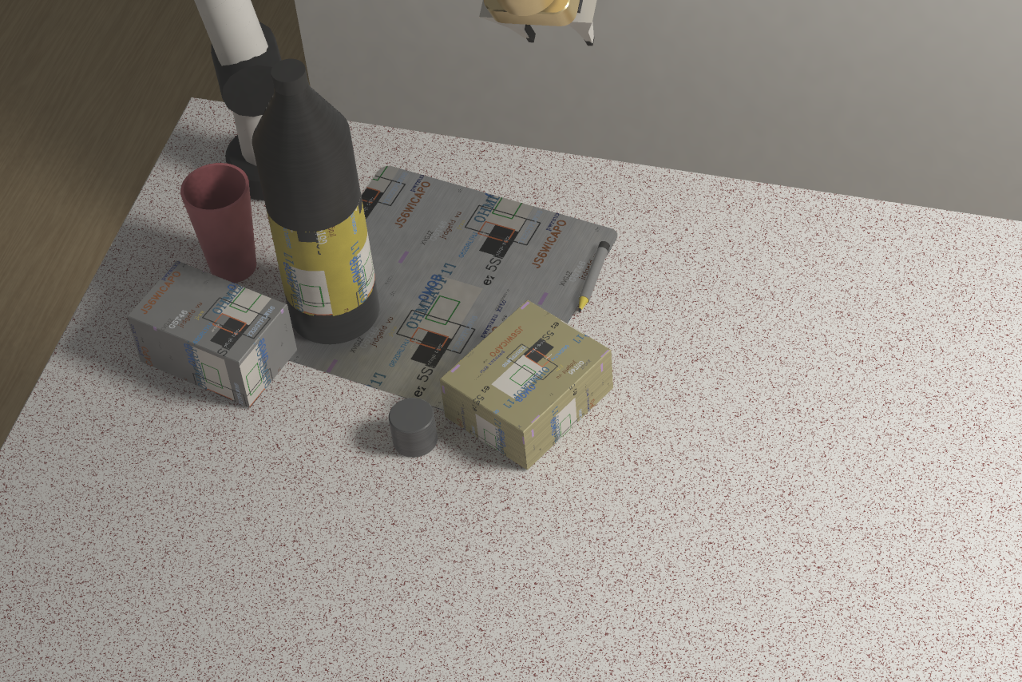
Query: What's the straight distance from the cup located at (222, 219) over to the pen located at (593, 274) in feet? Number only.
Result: 1.2
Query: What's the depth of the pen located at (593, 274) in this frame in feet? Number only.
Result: 7.0
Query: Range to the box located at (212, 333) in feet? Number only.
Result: 6.7
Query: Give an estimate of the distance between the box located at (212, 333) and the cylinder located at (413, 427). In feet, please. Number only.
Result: 0.7
